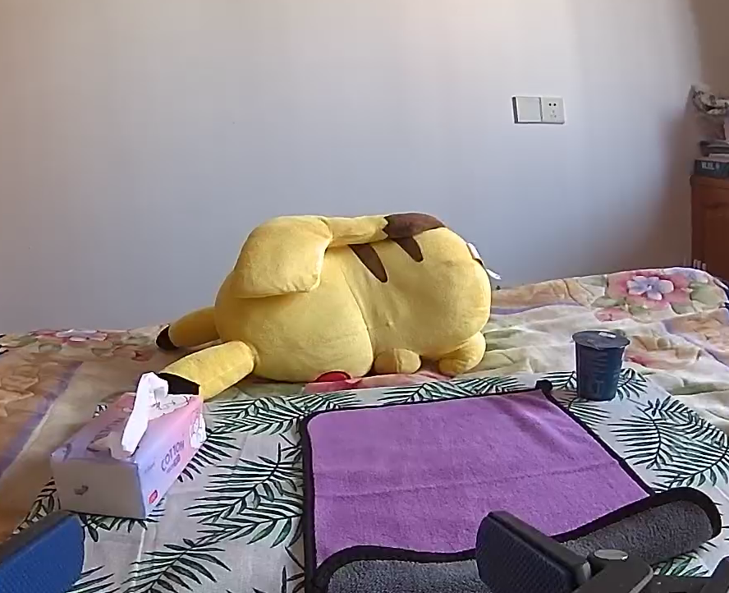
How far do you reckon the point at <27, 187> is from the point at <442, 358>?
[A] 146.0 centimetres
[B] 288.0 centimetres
[A] 146.0 centimetres
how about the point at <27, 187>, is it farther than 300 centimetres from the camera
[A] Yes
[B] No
[B] No
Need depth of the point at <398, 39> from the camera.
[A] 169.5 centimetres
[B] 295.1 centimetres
[A] 169.5 centimetres
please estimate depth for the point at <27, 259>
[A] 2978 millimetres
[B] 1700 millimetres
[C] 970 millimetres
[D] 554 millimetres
[B] 1700 millimetres
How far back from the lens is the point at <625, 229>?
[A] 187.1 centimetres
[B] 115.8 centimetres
[A] 187.1 centimetres
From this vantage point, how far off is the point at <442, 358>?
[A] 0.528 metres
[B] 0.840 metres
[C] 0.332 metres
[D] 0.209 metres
[B] 0.840 metres
